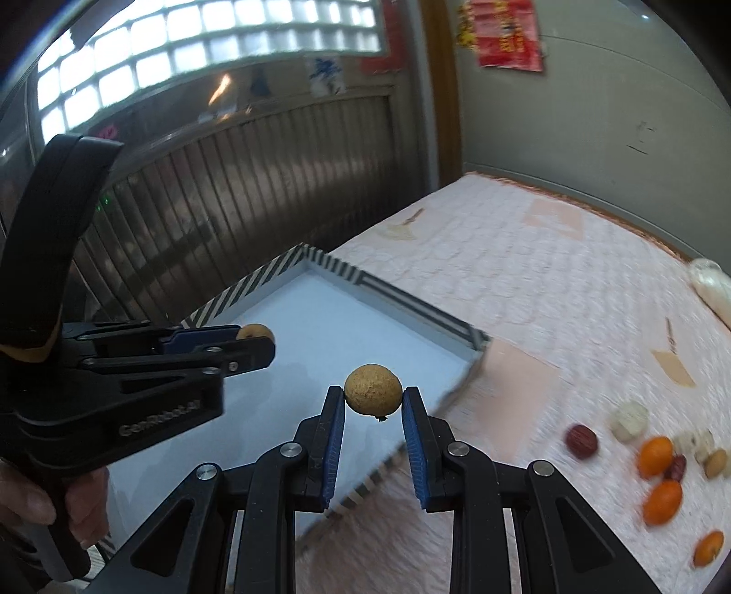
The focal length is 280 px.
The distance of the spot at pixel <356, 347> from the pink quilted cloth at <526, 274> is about 0.20 metres.
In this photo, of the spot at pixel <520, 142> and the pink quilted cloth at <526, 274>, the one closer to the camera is the pink quilted cloth at <526, 274>.
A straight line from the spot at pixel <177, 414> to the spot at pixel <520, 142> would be 0.77 metres long.
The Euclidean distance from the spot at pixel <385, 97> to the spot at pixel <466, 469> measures 0.63 metres.
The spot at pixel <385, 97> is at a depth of 0.44 metres.
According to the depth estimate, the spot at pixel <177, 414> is 0.07 metres from the camera.
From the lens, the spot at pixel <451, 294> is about 0.26 metres away.
